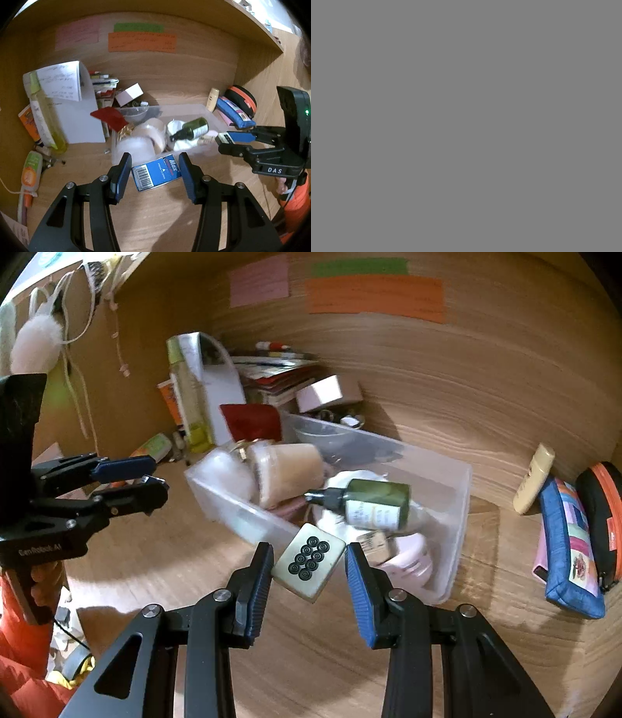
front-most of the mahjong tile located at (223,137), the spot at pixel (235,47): The mahjong tile located at (223,137)
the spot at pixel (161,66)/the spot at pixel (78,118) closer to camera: The spot at pixel (78,118)
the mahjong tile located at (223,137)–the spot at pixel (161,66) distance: 11.4 inches
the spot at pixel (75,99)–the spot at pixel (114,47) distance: 8.3 inches
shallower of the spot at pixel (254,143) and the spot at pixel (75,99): The spot at pixel (75,99)
